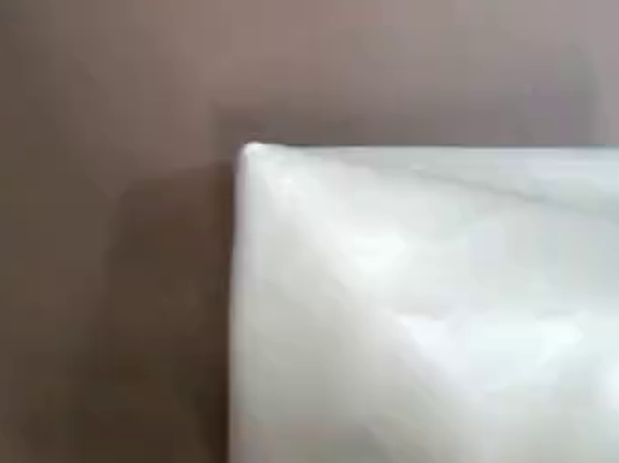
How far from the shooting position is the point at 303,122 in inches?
8.35

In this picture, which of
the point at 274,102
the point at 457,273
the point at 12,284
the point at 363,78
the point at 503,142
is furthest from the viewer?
the point at 503,142

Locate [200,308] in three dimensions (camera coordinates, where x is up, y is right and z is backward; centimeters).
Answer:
(-2.1, -2.9, -18.9)

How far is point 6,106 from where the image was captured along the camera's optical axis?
0.160 m

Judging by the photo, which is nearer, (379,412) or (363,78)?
(379,412)

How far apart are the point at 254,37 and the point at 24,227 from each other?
0.273 ft

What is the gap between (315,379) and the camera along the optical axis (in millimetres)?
174

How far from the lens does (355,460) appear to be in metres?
0.171

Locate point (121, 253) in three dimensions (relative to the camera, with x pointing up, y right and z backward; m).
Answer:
(-0.005, -0.047, -0.176)

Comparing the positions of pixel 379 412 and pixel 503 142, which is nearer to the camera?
pixel 379 412

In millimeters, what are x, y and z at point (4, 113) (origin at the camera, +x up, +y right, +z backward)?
(27, -69, -160)

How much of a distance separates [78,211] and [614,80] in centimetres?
23.4

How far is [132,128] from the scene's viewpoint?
0.179 m

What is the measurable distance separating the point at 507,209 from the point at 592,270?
2.6cm

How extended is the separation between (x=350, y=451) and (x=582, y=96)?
190mm

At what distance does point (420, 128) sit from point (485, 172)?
0.144 feet

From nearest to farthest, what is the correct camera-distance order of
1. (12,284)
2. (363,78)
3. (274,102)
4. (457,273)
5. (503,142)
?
(12,284) < (457,273) < (274,102) < (363,78) < (503,142)

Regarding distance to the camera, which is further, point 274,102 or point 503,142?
point 503,142

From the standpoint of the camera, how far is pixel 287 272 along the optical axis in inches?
6.96

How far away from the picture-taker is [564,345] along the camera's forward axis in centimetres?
17.9

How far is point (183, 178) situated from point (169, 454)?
0.239ft

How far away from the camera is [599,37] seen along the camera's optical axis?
30.4 centimetres

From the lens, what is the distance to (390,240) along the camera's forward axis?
0.179 metres
